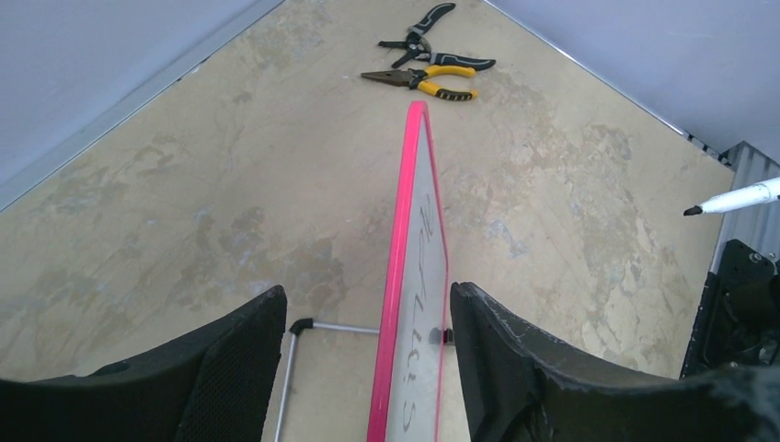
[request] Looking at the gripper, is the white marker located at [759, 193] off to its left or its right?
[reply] Right!
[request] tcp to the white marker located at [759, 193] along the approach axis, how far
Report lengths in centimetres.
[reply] The white marker located at [759, 193] is 4.1 cm ahead.
